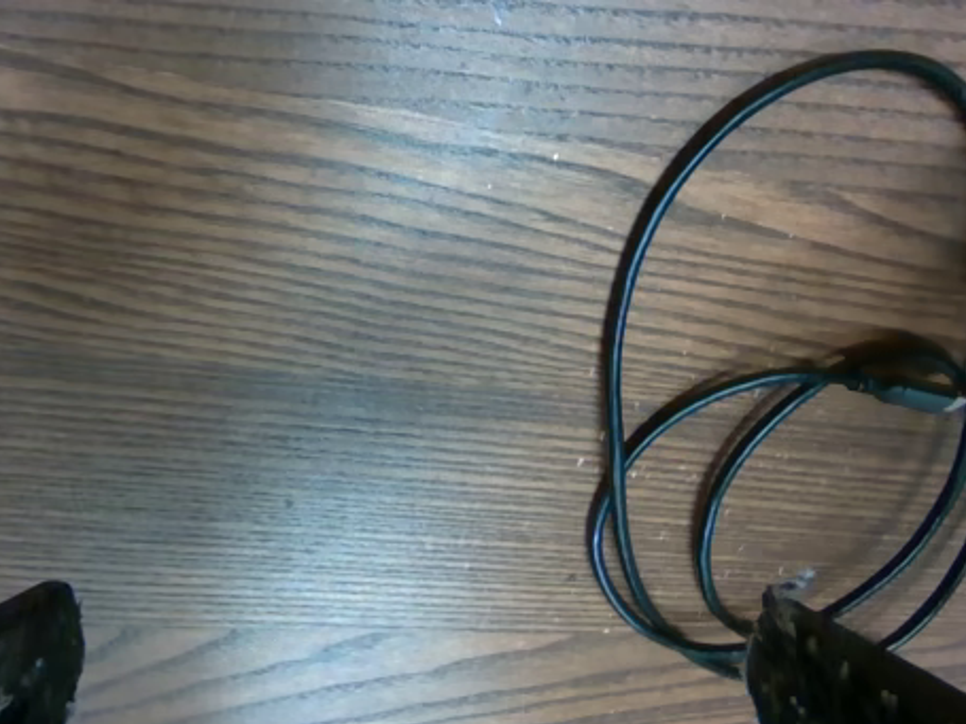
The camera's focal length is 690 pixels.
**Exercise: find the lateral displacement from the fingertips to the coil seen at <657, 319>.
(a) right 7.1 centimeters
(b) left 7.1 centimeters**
a

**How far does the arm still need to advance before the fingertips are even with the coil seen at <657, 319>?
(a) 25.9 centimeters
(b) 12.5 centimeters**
b

